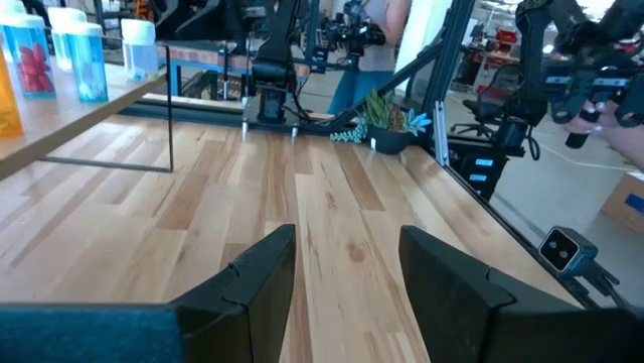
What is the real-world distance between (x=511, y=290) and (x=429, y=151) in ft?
2.427

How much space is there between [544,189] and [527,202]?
449 millimetres

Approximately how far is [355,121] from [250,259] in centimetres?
69.6

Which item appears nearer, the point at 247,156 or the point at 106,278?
the point at 106,278

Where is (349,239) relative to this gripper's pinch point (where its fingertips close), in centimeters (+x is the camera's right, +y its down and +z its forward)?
(2.2, 5.1, 30.6)

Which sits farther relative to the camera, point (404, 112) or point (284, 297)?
point (404, 112)

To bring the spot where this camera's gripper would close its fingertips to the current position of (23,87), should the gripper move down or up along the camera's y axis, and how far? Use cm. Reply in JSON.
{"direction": "up", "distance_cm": 10.1}

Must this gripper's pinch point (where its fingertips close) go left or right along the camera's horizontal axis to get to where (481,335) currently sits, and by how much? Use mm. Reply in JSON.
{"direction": "right", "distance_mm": 20}

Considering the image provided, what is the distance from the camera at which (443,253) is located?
8.2 cm

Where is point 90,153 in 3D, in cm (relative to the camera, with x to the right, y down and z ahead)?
(-36.9, -4.8, 50.8)

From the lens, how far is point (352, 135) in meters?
0.737

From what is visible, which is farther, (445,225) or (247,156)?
(247,156)

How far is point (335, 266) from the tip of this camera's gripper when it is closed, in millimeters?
268

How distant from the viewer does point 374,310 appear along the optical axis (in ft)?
1.054

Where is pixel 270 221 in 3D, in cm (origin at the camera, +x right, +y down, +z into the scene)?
(-7.0, 4.8, 42.5)

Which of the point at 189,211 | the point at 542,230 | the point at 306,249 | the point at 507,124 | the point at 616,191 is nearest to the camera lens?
the point at 306,249

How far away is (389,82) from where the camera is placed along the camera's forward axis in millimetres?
698

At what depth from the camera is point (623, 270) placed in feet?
6.390

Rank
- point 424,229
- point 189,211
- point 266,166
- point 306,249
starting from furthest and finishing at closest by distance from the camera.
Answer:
point 266,166, point 424,229, point 189,211, point 306,249

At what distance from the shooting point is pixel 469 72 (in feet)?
14.483

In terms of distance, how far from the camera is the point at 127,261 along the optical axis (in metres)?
0.325

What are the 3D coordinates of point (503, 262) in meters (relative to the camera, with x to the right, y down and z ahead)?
(0.235, 0.102, 0.423)

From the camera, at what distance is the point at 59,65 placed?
36.5 cm

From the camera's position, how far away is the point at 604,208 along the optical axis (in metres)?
2.630

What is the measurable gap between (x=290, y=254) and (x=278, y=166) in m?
0.489

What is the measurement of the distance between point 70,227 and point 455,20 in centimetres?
73.0

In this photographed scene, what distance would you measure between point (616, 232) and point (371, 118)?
8.834 feet
